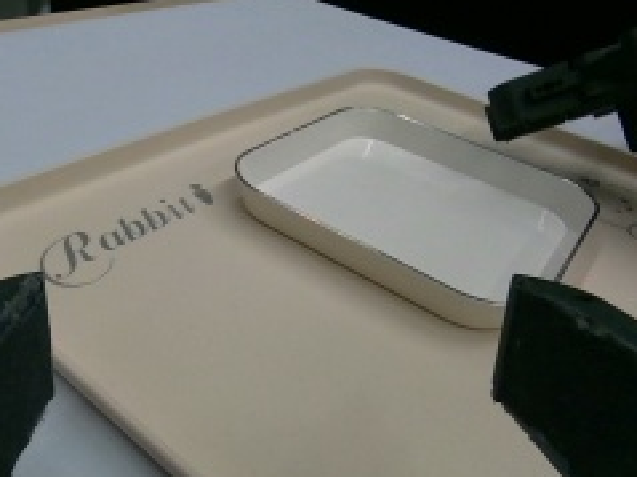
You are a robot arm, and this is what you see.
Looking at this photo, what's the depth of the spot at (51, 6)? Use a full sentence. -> The z-distance from the camera to the spot at (51, 6) is 172.8 centimeters.
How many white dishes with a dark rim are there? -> There is one white dish with a dark rim.
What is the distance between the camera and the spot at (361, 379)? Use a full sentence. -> The spot at (361, 379) appears at a camera distance of 21.1 centimeters.
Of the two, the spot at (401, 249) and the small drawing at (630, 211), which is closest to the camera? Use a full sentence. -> The nearer to the camera, of the spot at (401, 249) and the small drawing at (630, 211), is the spot at (401, 249).
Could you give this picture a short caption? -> Empty dish on a beige tray
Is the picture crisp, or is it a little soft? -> It is a little soft and grainy, with fine details not very sharp.
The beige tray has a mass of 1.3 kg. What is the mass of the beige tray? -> The beige tray has a mass of 1.3 kg.
